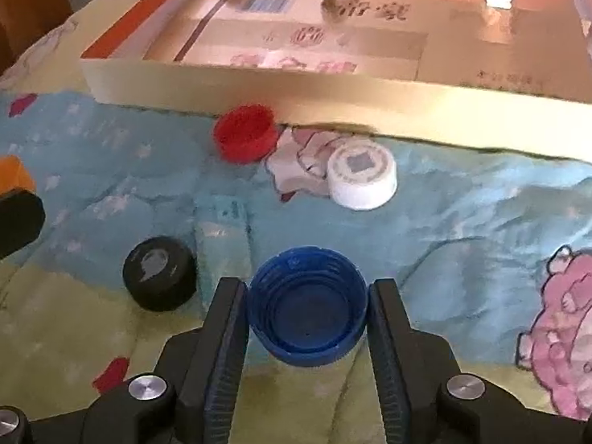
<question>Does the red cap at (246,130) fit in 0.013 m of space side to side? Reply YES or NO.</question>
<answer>NO.</answer>
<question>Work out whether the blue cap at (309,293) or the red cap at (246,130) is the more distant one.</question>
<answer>red cap</answer>
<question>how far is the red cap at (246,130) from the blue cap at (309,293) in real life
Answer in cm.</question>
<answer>12.7</answer>
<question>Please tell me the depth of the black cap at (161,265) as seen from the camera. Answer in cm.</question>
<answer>18.2</answer>
